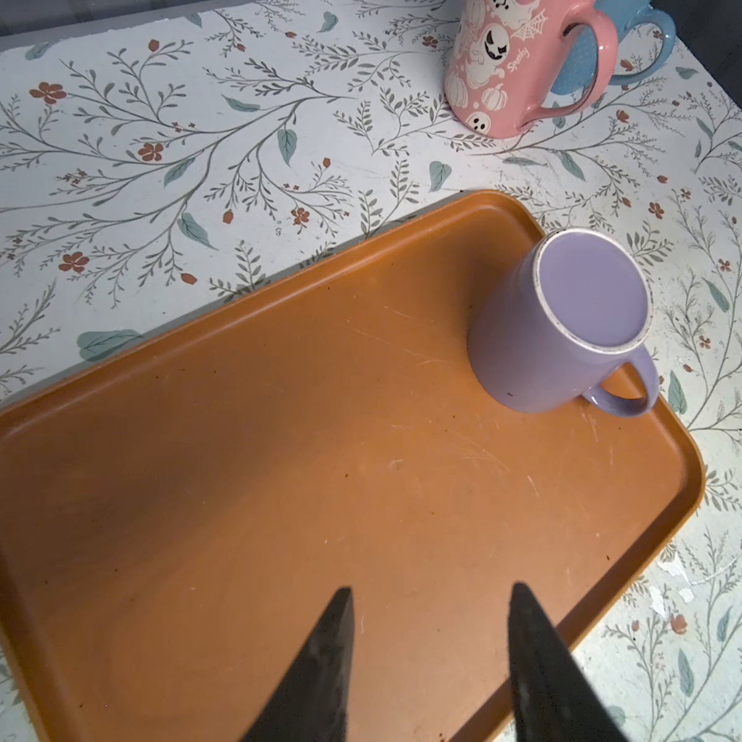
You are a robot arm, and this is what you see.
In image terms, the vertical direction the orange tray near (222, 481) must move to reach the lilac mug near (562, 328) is up.
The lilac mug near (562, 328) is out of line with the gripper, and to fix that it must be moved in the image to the left.
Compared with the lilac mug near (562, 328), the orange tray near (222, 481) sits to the left in the photo.
